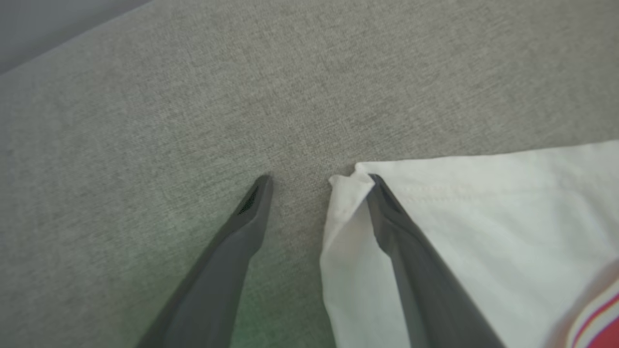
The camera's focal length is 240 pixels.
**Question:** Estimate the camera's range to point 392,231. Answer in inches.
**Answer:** roughly 3.1 inches

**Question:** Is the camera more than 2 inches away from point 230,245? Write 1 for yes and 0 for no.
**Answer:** 1

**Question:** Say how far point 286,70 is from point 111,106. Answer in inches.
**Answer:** roughly 3.3 inches

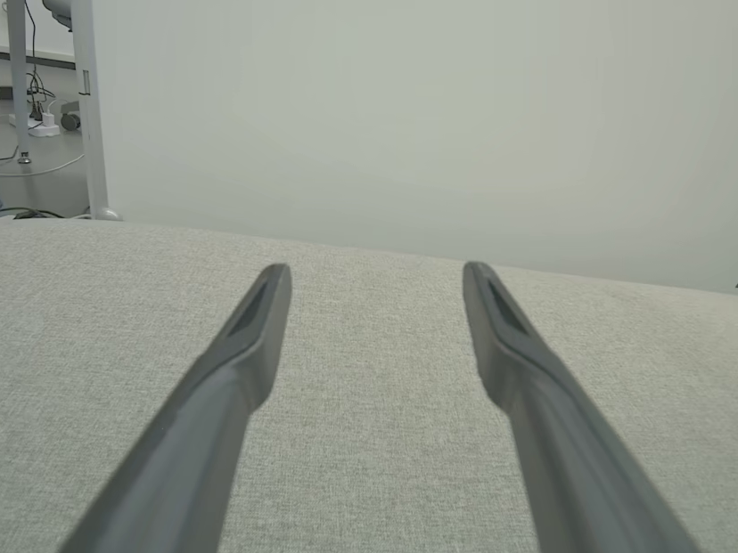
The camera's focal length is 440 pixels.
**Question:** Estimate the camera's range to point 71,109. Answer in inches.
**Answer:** roughly 67.4 inches

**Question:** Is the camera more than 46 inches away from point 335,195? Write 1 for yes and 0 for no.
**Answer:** 0

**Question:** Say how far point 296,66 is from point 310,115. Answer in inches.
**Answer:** roughly 2.7 inches

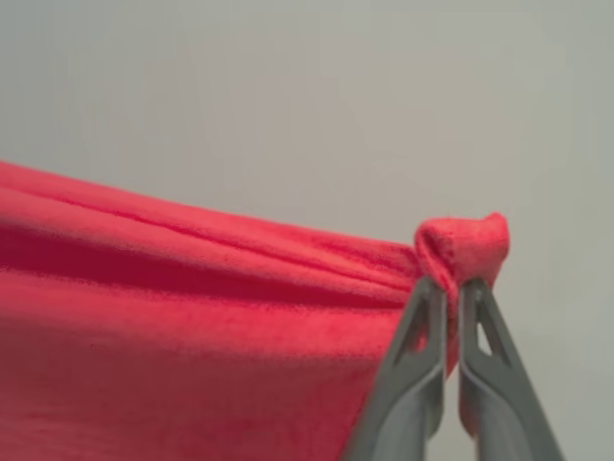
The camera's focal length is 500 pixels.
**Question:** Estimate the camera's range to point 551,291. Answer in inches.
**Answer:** roughly 16.3 inches

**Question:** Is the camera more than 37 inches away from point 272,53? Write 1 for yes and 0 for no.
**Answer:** 0

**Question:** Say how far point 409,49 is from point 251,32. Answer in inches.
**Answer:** roughly 5.0 inches

